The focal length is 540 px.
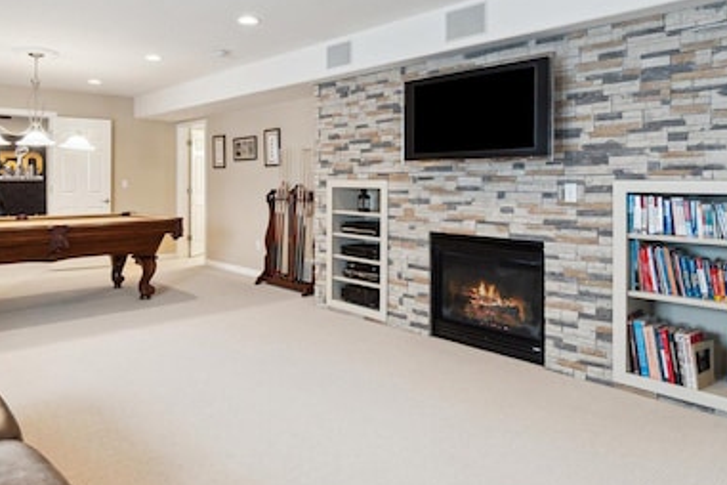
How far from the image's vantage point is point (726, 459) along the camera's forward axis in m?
2.69

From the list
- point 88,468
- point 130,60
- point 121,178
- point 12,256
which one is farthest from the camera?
point 121,178

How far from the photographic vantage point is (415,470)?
2.38 meters

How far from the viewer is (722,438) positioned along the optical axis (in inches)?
114

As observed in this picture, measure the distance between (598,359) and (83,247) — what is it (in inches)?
162

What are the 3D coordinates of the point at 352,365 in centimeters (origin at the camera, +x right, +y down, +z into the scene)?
(-10, 77, 361)

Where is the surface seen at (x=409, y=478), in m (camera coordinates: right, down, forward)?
(0.16, 0.92, 2.32)

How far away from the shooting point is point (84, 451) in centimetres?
234

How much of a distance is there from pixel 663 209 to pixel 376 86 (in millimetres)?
2282

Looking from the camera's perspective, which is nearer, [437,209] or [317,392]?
[317,392]

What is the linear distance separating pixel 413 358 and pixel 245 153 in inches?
154

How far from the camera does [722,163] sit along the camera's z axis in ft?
10.0

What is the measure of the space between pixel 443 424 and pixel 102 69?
502cm

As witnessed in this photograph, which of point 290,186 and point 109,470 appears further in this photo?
point 290,186

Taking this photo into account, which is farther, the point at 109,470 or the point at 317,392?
the point at 317,392

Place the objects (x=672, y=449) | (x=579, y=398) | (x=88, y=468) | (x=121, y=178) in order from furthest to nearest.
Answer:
(x=121, y=178) → (x=579, y=398) → (x=672, y=449) → (x=88, y=468)

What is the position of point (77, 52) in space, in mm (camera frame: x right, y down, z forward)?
(-2739, -1812, 4673)

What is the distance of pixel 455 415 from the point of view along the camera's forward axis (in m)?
2.95

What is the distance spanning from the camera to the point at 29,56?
4.71 m

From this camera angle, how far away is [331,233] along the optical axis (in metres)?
5.05

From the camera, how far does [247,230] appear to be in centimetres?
682

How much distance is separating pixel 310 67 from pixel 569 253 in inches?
106

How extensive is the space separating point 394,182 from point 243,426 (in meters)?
2.48
